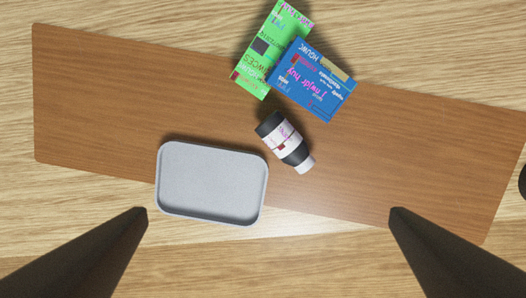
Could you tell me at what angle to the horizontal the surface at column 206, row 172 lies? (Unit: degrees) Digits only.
0
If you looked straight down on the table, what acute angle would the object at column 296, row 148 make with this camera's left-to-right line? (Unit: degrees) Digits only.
48
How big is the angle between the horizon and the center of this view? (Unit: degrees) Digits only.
75
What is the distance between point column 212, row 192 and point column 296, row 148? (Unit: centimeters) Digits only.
15
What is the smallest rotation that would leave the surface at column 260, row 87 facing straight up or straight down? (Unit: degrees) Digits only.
0
